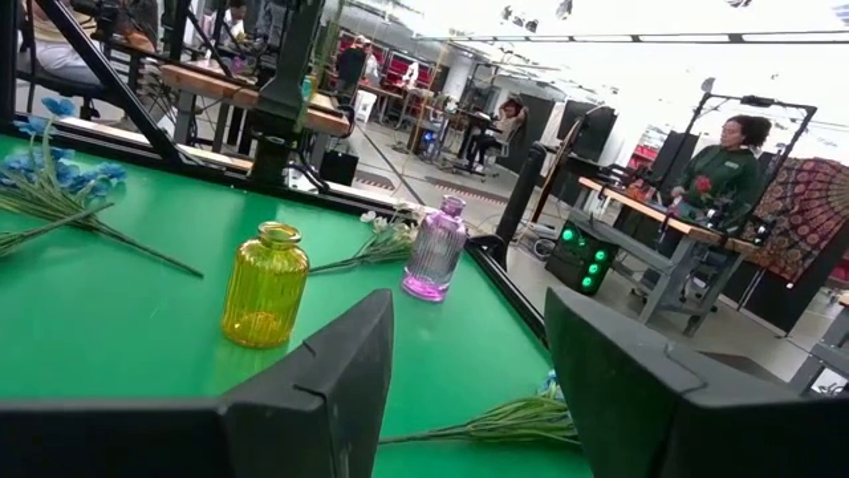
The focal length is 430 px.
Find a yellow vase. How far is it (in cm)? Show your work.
Position in the image: (272, 263)
Edge pixels: (250, 347), (281, 225)
Size in the image = sqrt((281 - 250)**2 + (347 - 225)**2) = 126 px
Real size ~ 10.3 cm
Distance from the camera = focal length * real size / size in the image = 430 * 10.3 / 126 = 35.2 cm
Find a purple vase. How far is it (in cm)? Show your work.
Position in the image: (441, 239)
Edge pixels: (420, 298), (455, 196)
Size in the image = sqrt((455 - 420)**2 + (298 - 196)**2) = 108 px
Real size ~ 13.6 cm
Distance from the camera = focal length * real size / size in the image = 430 * 13.6 / 108 = 54.1 cm
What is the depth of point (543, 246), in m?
4.388
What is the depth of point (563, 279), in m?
3.865
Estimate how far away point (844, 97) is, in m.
3.705
